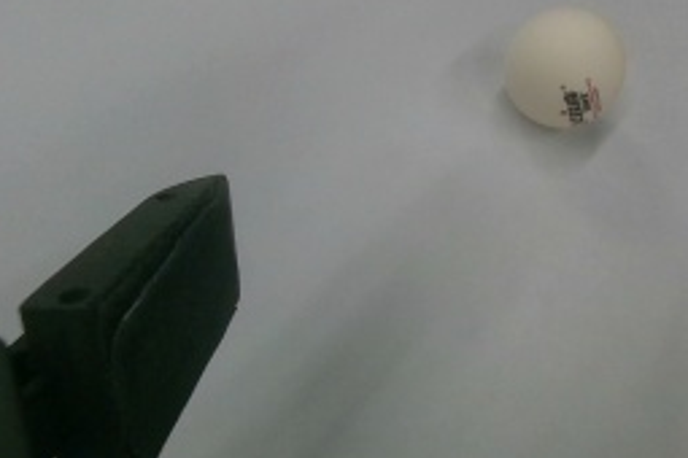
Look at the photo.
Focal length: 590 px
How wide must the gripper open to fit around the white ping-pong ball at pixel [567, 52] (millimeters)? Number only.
37

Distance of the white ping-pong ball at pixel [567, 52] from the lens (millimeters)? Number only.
181

